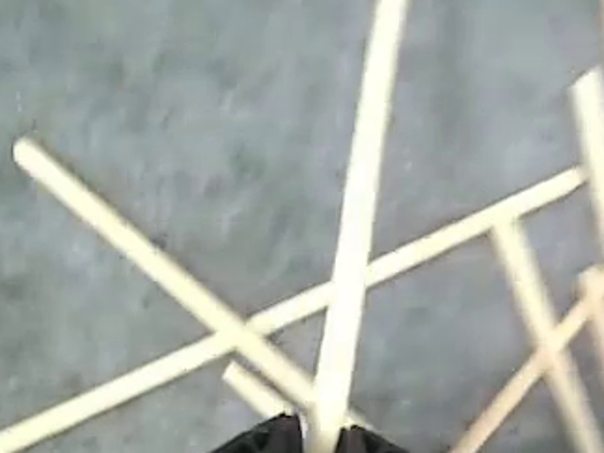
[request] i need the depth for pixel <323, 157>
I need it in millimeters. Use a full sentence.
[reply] In this image, the depth of pixel <323, 157> is roughly 225mm.
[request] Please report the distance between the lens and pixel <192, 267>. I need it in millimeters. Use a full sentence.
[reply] The distance between the camera and pixel <192, 267> comes out to 217mm.
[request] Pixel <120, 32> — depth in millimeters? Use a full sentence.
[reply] From the look of it, pixel <120, 32> is 219mm from the camera.
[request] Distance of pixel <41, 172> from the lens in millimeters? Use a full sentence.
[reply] In camera coordinates, pixel <41, 172> has a depth of 212mm.
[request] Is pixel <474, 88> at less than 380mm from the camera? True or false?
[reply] true
